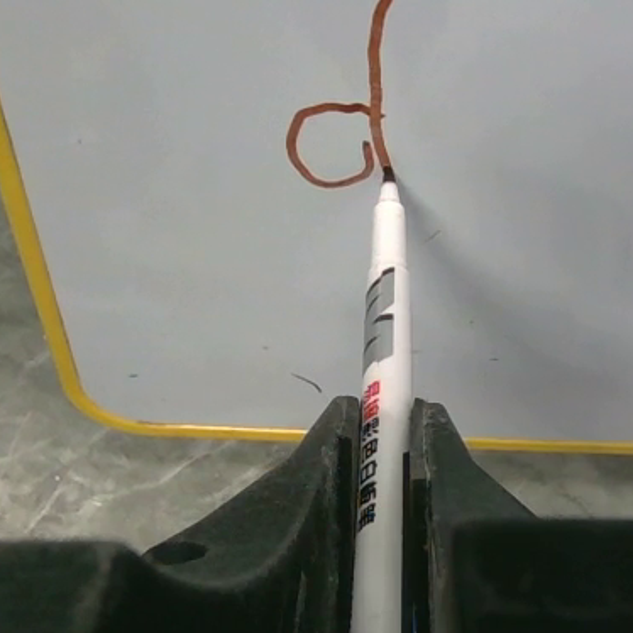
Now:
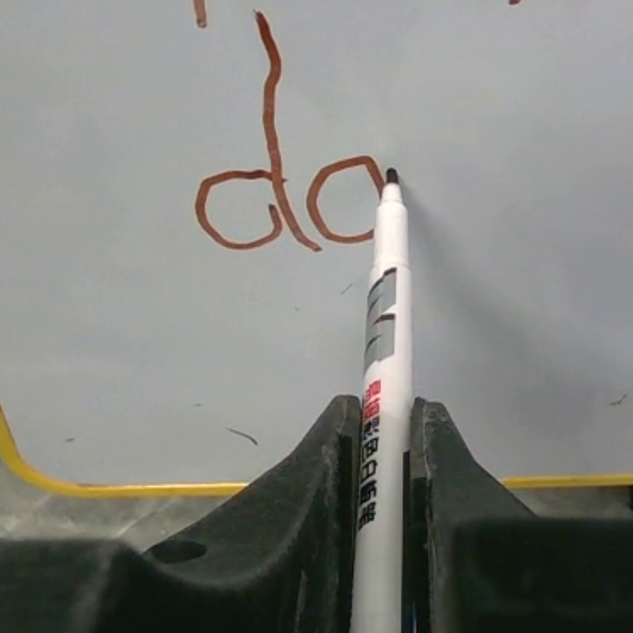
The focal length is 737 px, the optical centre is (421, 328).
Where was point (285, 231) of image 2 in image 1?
[376, 170]
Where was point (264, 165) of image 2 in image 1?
[364, 98]
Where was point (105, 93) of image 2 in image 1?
[205, 11]
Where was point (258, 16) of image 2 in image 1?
out of view
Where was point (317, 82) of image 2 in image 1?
[429, 10]
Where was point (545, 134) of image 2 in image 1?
out of view
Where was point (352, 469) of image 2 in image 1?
on the gripper
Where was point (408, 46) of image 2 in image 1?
out of view
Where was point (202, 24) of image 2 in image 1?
out of view
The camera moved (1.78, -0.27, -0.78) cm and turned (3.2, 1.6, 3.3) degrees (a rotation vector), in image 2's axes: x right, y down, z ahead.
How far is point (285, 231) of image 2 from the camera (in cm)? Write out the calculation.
In image 1: (376, 170)
Lens distortion: small
With the camera's turn undone = (376, 170) rotated by (-3.2, -1.6, -3.3) degrees = (348, 216)
Parallax in x = 348 - 285 = 63 px
Pixels from centre = 348 - 421 = -73 px
Depth = (focal length * move right - pixels from centre * move ahead) / parallax = (737 * 1.78 - (-73) * (-0.78)) / 63 = (1311.86 - 56.94) / 63 = 1254.92 / 63 = 19.9 cm
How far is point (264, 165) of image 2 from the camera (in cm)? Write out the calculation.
In image 1: (364, 98)
Lens distortion: small
With the camera's turn undone = (364, 98) rotated by (-3.2, -1.6, -3.3) degrees = (332, 146)
Parallax in x = 332 - 264 = 68 px
Pixels from centre = 332 - 421 = -89 px
Depth = (focal length * move right - pixels from centre * move ahead) / parallax = (737 * 1.78 - (-89) * (-0.78)) / 68 = (1311.86 - 69.42) / 68 = 1242.44 / 68 = 18.3 cm
